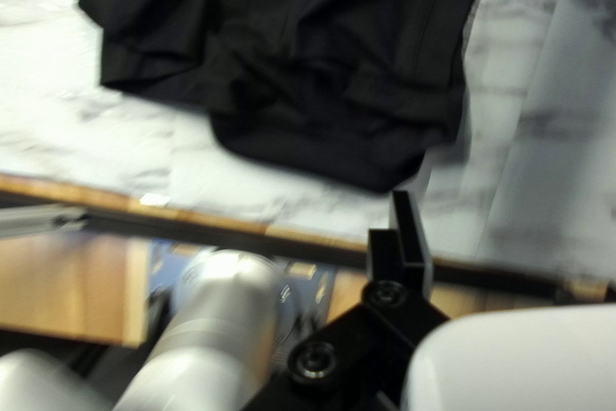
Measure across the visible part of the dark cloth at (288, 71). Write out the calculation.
Real span ≈ 30.2 cm
Opposite edges: (101, 71), (462, 71)
Apparent span = 462 - 101 = 361 px
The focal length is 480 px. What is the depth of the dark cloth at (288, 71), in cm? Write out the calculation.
Distance = focal length · real span / apparent span = 480 · 30.2 / 361 = 40.2 cm
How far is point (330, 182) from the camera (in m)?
0.453
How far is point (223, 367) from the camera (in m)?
0.318
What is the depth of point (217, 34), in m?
0.394
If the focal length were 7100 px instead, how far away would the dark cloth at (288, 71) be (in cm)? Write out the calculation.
Distance = focal length · real span / apparent span = 7100 · 30.2 / 361 = 594.0 cm
